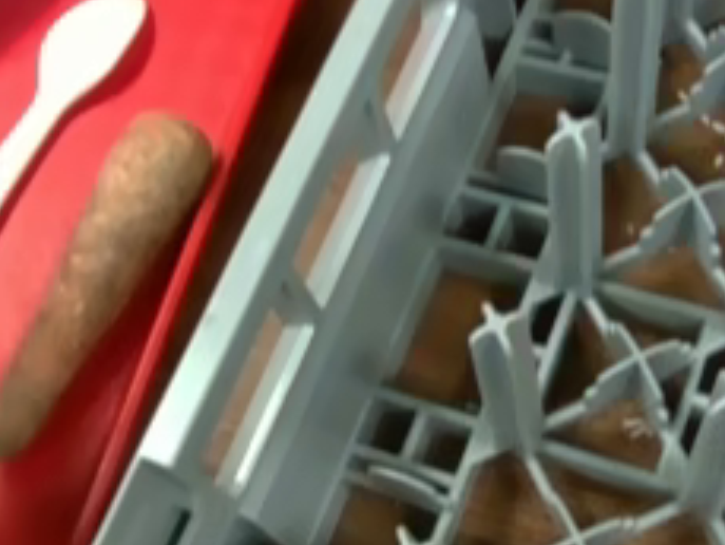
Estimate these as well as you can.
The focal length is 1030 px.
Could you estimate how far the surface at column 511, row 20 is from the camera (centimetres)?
34.9 cm, roughly.
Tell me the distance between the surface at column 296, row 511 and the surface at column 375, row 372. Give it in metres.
Approximately 0.049 m.
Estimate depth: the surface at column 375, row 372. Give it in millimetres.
300 mm or so.
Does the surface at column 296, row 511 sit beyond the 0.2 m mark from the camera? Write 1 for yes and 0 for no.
1
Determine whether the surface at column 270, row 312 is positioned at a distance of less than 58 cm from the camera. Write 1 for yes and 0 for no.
1
